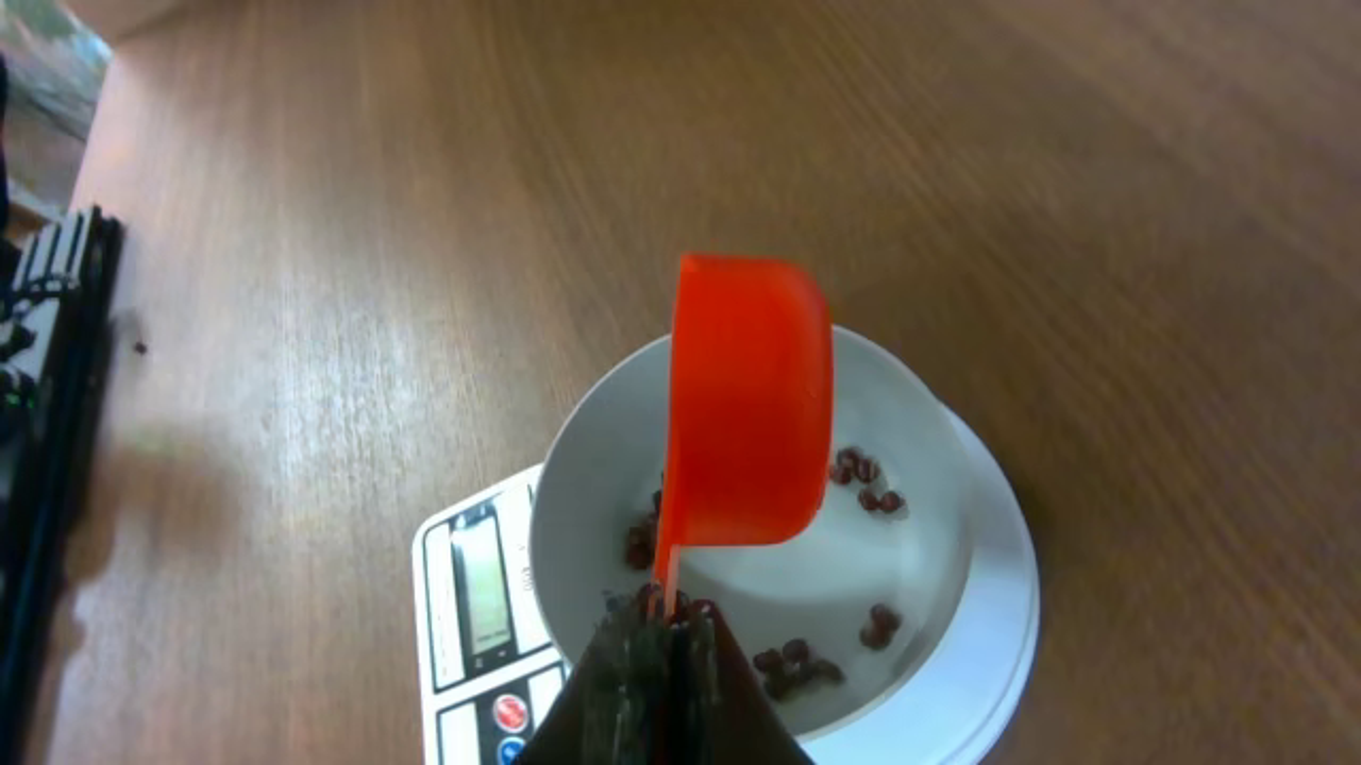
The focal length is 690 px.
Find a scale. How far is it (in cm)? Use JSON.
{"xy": [494, 668], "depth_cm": 25.2}
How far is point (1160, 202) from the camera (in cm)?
29.1
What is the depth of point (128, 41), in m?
0.738
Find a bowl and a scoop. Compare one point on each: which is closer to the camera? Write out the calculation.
Bowl: at (796, 587), depth ≈ 21.3 cm
Scoop: at (749, 436), depth ≈ 10.4 cm
Comparison: 10.4 < 21.3
Closer to the camera: scoop
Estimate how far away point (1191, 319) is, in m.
0.262
